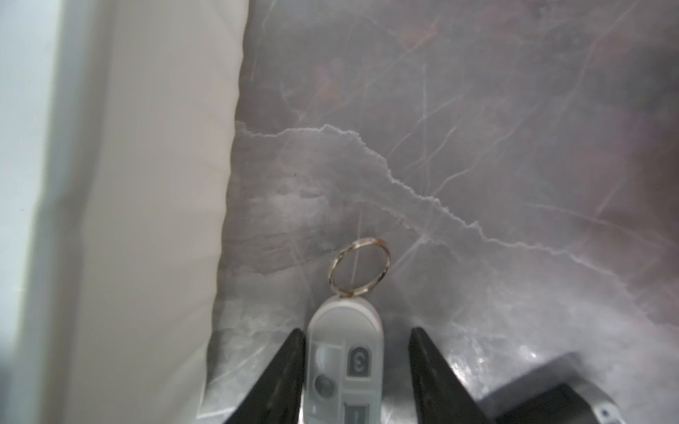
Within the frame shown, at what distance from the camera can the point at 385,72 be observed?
0.320ft

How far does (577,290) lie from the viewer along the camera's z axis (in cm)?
9.0

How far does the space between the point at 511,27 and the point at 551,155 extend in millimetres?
50

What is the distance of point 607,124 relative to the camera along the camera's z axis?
9.1 cm

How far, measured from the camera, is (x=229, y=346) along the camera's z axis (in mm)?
99

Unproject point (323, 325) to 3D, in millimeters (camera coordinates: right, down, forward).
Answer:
(-9, 39, 83)

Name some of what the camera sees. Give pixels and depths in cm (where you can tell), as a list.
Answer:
- dark silver-rimmed fob (551, 403): 8.4 cm
- car key (344, 366): 8.1 cm
- thin metal ring (360, 266)

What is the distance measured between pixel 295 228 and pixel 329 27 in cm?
8.0

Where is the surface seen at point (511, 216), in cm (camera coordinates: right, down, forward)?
(6.4, 0.3, 9.3)

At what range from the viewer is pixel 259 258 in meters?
0.10

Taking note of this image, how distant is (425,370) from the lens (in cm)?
7.4

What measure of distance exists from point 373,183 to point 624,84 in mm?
102

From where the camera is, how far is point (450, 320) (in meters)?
0.09

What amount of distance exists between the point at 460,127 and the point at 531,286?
64 mm

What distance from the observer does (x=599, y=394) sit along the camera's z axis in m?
0.08
